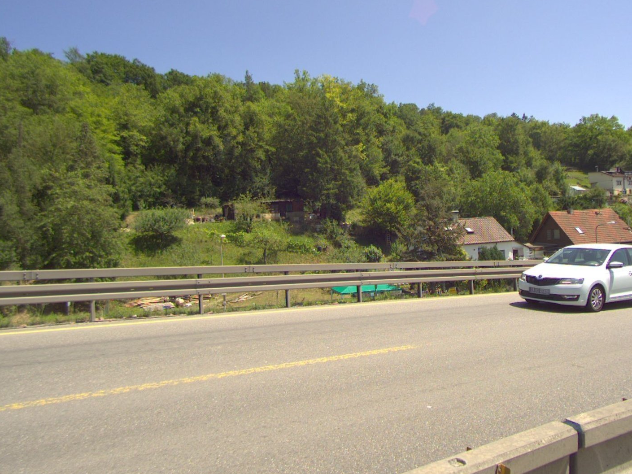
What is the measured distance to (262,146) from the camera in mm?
75454

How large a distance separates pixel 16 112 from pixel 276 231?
30.8 meters

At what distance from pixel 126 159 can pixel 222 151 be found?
554 inches

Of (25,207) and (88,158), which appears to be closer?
(25,207)

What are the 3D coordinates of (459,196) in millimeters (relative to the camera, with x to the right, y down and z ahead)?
(22570, -6051, 68318)

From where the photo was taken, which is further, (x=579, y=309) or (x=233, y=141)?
(x=233, y=141)

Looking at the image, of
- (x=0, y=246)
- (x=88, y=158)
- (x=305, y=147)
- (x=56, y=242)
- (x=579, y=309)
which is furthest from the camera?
(x=305, y=147)

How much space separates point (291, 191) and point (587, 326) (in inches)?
2761

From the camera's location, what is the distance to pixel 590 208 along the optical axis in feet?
200

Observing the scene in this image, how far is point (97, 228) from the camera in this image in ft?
132

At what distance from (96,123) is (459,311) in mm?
58379

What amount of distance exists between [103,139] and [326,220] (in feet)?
94.0

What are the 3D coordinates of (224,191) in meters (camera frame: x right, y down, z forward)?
(-14.30, -6.76, 69.26)

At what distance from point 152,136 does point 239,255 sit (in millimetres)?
26009

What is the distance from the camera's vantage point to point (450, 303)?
9.76 meters

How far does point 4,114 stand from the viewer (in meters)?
44.5

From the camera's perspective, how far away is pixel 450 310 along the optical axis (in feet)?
29.3

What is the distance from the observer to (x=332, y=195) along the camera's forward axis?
7412cm

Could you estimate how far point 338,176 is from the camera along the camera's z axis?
64.0 meters

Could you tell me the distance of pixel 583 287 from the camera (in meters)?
9.76

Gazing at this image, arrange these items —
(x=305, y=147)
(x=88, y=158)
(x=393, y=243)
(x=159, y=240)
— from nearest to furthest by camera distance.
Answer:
(x=88, y=158), (x=159, y=240), (x=393, y=243), (x=305, y=147)

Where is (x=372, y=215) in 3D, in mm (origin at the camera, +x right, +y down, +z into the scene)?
(7915, -2805, 61285)

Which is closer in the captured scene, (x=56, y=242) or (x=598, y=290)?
(x=598, y=290)
